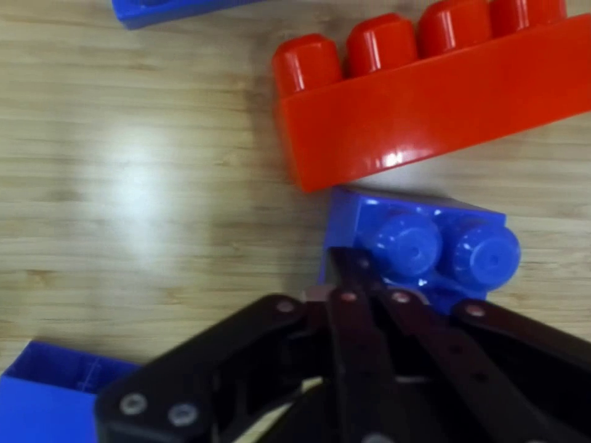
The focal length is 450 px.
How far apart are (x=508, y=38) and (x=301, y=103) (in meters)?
0.08

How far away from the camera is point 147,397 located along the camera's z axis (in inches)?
3.35

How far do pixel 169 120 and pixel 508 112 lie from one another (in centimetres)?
14.0

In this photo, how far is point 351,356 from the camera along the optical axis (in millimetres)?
94

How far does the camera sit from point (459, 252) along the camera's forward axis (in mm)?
163

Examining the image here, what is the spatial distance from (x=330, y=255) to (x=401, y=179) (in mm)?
75

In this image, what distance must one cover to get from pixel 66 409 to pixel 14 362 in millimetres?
47

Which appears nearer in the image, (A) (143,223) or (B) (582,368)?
(B) (582,368)

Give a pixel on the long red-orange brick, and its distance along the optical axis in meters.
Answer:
(441, 101), 0.178 meters

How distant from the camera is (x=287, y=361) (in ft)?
0.40

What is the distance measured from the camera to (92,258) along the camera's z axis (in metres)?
0.20

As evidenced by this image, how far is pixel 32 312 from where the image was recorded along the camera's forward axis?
20.0 cm

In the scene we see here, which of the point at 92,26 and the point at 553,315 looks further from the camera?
the point at 553,315

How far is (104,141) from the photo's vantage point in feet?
0.63

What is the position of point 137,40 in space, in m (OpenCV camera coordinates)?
(-0.066, -0.075, 0.186)

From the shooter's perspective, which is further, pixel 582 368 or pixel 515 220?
pixel 515 220

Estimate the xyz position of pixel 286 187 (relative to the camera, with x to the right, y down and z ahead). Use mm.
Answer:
(-4, -15, 208)

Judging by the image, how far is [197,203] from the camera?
203 millimetres
